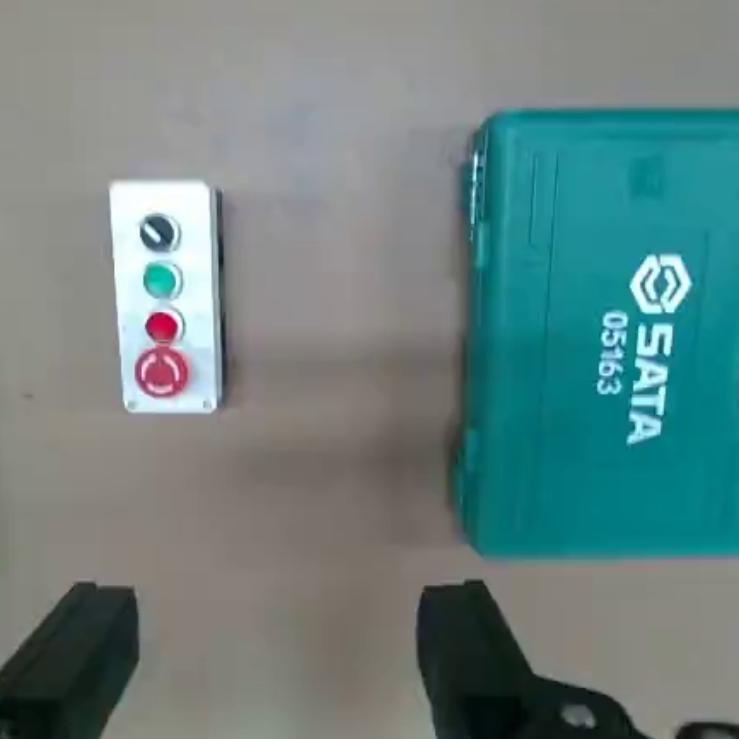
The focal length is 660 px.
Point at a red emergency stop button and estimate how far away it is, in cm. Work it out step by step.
Location: (161, 371)
Opposite edges: (135, 372), (188, 372)
Apparent size = 188 - 135 = 53 px
True size ~ 3.8 cm
Distance = focal length * true size / apparent size = 660 * 3.8 / 53 = 47.3 cm
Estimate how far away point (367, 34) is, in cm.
50.4
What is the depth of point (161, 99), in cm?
51.4
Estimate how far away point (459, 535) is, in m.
0.604
